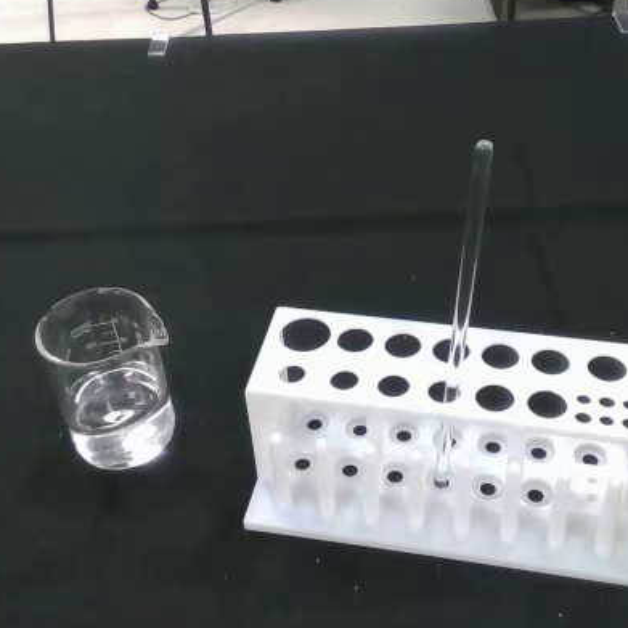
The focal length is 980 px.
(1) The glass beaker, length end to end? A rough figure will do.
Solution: I make the glass beaker about 0.11 metres.
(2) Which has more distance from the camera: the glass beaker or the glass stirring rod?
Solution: The glass beaker is deeper.
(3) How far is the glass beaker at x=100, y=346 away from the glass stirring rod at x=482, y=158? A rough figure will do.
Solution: Straight line: 0.30 metres.
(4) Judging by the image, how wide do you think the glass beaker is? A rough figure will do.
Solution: I'd estimate 0.06 metres.
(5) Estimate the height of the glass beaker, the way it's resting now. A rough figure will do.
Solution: Its top is 0.10 metres up.
